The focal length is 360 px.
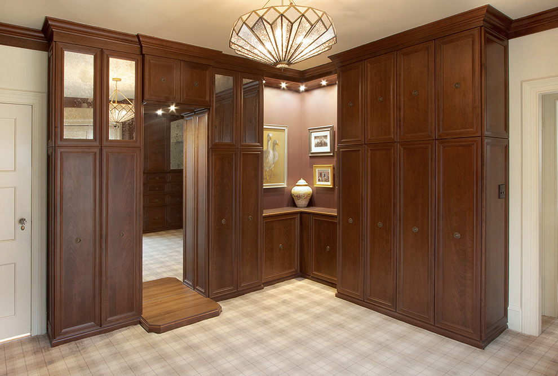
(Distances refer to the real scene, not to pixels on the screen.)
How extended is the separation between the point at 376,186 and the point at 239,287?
1983mm

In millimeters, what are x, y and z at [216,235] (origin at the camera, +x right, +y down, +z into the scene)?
(-718, 541, 4098)

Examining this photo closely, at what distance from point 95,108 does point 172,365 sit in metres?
2.32

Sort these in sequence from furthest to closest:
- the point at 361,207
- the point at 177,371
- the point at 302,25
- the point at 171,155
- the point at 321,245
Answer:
the point at 171,155 > the point at 321,245 > the point at 361,207 > the point at 177,371 > the point at 302,25

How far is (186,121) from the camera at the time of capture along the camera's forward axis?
4410 millimetres

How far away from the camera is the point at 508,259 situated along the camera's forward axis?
334 cm

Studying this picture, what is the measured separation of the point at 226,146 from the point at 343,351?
2449 mm

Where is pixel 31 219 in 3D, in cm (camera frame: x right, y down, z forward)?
(-230, 29, 332)

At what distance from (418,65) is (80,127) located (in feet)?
10.4

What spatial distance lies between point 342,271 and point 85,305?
266cm

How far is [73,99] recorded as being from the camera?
3.19 m

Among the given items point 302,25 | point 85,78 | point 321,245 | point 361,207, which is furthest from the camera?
point 321,245

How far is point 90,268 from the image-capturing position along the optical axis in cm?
329

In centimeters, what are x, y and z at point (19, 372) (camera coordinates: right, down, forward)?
(-193, 137, 267)

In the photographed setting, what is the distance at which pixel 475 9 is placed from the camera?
2.91m

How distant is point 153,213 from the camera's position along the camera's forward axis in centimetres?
812

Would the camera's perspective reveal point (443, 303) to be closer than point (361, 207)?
Yes

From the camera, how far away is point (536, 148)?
125 inches

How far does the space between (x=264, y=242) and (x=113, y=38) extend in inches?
109

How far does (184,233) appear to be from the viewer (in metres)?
4.49

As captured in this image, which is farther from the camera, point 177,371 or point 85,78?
point 85,78

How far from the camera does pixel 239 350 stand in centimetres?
299

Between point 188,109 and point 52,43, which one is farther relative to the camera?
point 188,109
